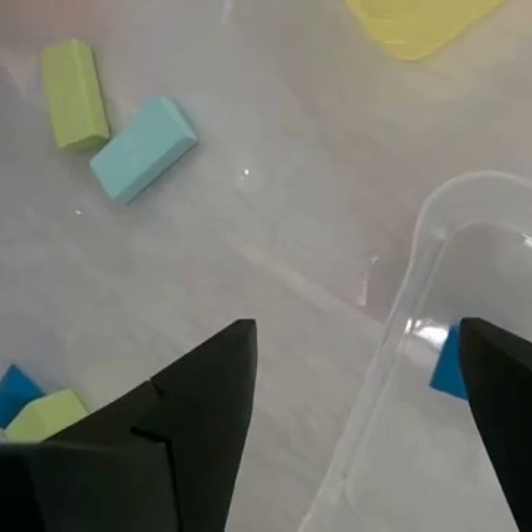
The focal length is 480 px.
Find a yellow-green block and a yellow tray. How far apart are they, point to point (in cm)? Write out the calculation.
Yellow-green block: at (68, 68), depth ≈ 28.2 cm
Yellow tray: at (413, 27), depth ≈ 24.5 cm
Gap across the image ≈ 19.6 cm
Depth gap = 28.2 − 24.5 = 3.7 cm
Distance = √(gap across the image² + depth gap²) = √(19.6² + 3.7²) = 19.9 cm
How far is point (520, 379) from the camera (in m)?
0.08
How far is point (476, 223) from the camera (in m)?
0.24
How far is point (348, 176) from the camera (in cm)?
25.8
